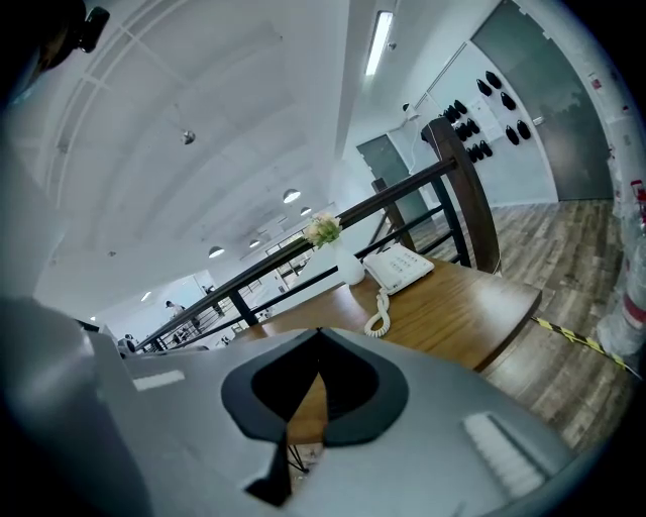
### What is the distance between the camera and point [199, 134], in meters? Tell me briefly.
Along the camera's viewing axis, point [199, 134] is 2.307 m out.

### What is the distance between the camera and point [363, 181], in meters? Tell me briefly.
Along the camera's viewing axis, point [363, 181] is 3.938 m out.

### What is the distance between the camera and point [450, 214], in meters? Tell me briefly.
Along the camera's viewing axis, point [450, 214] is 0.926 m out.

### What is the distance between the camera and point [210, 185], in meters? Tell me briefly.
Along the camera's viewing axis, point [210, 185] is 4.026 m out.

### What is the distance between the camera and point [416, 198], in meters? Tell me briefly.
Along the camera's viewing axis, point [416, 198] is 3.911 m out.

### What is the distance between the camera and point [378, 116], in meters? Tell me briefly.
Along the camera's viewing axis, point [378, 116] is 3.342 m out.

